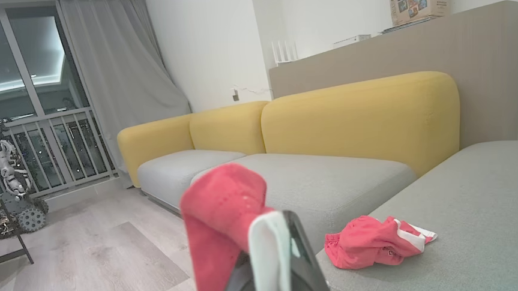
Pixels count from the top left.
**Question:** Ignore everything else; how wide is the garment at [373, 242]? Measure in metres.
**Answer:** 0.083 m.

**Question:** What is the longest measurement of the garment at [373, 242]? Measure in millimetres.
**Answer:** 229 mm.

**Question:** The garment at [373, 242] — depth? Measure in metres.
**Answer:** 0.540 m.

